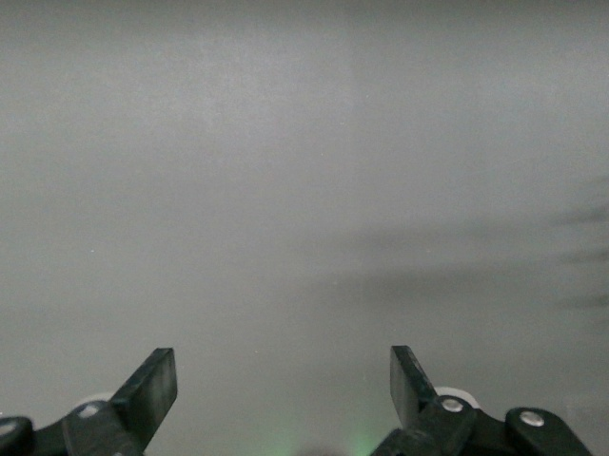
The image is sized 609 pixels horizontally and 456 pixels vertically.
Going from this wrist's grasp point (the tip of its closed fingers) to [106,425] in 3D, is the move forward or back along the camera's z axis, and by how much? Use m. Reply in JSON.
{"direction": "back", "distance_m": 0.066}

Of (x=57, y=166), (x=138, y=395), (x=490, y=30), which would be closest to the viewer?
(x=138, y=395)

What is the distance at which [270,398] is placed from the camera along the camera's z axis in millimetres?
654

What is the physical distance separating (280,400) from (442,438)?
62.3 cm

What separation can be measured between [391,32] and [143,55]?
35.8cm

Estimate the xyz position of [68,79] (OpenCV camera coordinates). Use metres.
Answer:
(-0.353, -0.226, 0.539)

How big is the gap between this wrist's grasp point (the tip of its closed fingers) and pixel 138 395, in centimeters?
6.5

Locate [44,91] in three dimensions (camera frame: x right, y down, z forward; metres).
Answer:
(-0.391, -0.209, 0.543)

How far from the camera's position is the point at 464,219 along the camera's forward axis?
57.6 centimetres

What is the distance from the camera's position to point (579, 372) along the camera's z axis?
2.069ft

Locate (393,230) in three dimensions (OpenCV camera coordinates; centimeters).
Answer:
(13.5, -0.3, 58.1)

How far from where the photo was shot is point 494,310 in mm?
609

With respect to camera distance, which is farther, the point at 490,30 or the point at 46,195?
the point at 46,195

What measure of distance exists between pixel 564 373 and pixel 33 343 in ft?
3.03

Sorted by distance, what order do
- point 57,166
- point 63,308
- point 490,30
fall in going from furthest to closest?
point 63,308
point 57,166
point 490,30

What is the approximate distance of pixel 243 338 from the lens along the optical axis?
2.061 ft

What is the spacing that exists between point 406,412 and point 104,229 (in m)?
0.59

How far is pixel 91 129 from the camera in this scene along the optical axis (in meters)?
0.55

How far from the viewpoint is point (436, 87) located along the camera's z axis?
1.748 ft

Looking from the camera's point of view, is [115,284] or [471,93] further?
[115,284]

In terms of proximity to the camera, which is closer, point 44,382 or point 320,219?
point 320,219

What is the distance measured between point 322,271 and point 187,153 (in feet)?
0.91

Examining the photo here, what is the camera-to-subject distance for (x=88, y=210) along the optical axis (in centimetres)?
58.3

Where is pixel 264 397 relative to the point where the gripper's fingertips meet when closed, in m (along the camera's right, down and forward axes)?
(-0.067, 0.233, 0.489)

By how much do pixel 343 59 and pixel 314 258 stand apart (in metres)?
0.30

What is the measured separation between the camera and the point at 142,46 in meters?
0.53

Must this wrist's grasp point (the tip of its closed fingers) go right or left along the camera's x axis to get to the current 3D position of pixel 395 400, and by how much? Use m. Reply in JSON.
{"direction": "right", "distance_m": 0.045}
